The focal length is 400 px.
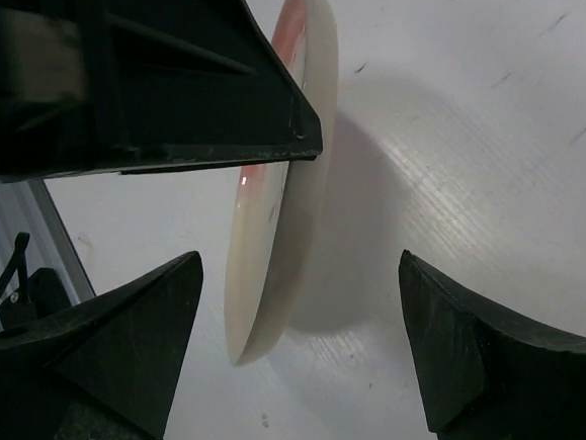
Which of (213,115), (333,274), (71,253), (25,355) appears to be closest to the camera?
(25,355)

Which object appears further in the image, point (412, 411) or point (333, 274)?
point (333, 274)

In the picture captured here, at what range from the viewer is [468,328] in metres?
0.08

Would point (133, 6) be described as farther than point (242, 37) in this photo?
No

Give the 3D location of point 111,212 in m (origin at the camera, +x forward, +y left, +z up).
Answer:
(0.388, 0.173, 0.007)

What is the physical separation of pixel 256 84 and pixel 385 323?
0.21 metres

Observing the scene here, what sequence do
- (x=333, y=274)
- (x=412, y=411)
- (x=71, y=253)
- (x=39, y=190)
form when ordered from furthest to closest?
(x=39, y=190) > (x=71, y=253) > (x=333, y=274) > (x=412, y=411)

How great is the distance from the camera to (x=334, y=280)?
294 millimetres

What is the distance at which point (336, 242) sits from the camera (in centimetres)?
29.9

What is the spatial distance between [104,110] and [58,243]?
399 millimetres

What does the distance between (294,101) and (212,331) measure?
0.813 feet

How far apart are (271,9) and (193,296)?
309mm

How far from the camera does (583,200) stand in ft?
0.80

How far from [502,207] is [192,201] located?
0.814 ft

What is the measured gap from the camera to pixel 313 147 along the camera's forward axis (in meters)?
0.13

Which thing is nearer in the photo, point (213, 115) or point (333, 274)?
point (213, 115)

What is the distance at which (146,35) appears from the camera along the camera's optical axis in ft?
0.24

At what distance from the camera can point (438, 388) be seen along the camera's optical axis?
0.10 meters

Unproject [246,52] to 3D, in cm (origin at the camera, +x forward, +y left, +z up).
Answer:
(10.5, 1.2, 4.4)

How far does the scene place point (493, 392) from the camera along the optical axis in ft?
0.23

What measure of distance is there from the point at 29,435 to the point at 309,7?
16.1 cm

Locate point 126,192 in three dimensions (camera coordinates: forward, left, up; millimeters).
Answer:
(386, 159, 26)

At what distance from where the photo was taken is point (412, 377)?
0.26 m
